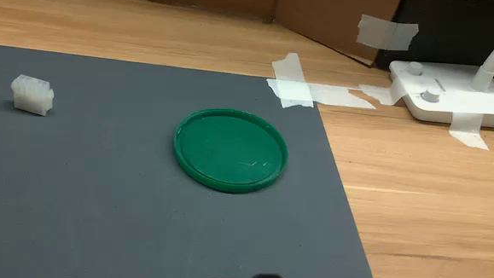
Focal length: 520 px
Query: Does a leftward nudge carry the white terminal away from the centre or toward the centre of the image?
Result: away from the centre
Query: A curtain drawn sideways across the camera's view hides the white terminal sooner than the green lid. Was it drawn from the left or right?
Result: left
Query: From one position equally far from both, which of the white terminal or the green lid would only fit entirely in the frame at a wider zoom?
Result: the green lid
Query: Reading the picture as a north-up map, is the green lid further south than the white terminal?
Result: yes
